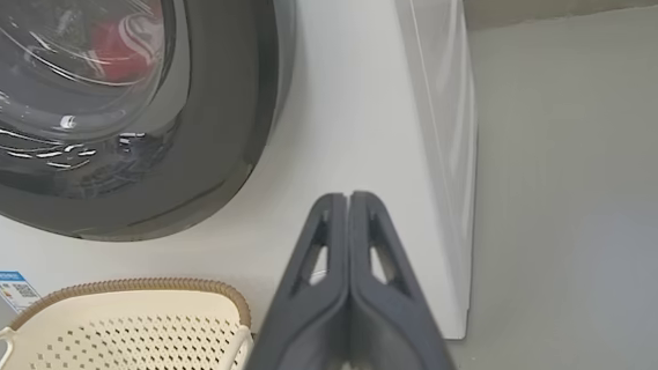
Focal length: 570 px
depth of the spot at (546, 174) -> Maybe 69.9 cm.
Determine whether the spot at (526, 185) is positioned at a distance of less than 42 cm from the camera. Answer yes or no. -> no
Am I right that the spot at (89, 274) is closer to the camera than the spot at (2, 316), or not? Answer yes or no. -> yes
